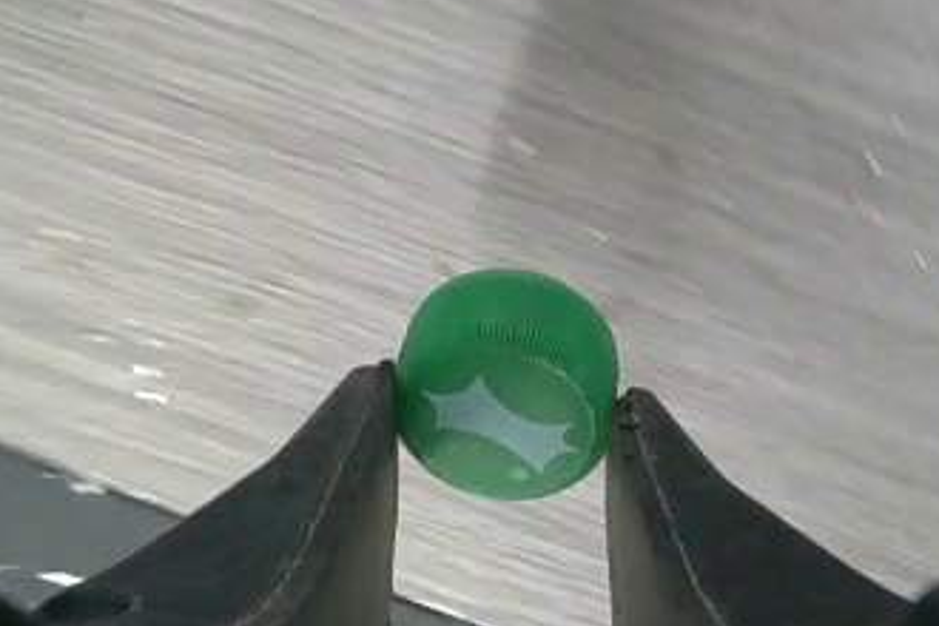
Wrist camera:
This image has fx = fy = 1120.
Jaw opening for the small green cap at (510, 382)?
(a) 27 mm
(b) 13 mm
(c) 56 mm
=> (a)
